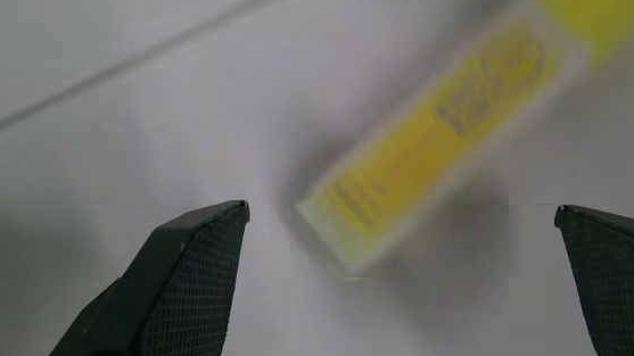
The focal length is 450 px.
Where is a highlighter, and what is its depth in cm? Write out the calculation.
Location: (476, 118)
Endpoints: (466, 48), (526, 117)
Apparent span = sqrt((526 - 466)^2 + (117 - 48)^2) = 91 px
Actual span: about 2.3 cm
Distance = focal length * actual span / apparent span = 450 * 2.3 / 91 = 11.4 cm
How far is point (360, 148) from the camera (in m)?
0.11
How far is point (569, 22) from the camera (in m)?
0.11
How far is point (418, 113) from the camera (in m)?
0.11
